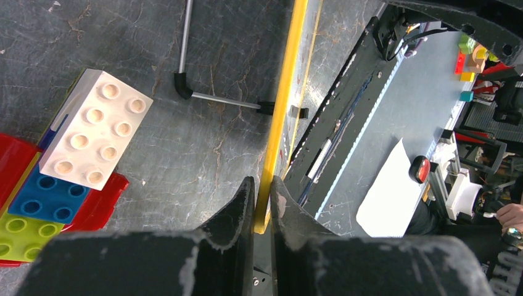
In order to align with the blue brick at (49, 198), should the arm translate left or right? Left
From where this photo was taken, how far away is the blue brick at (49, 198) in inches? 6.2in
